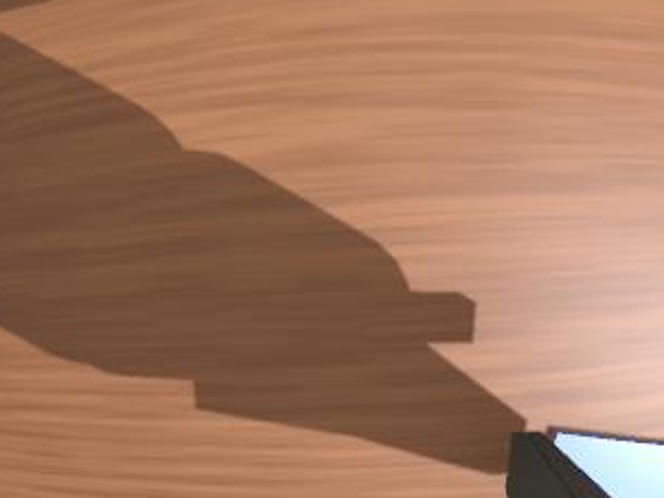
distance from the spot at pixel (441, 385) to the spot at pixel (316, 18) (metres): 0.084
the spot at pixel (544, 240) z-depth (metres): 0.112
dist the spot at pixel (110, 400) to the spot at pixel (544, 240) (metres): 0.110
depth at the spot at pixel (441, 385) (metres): 0.119
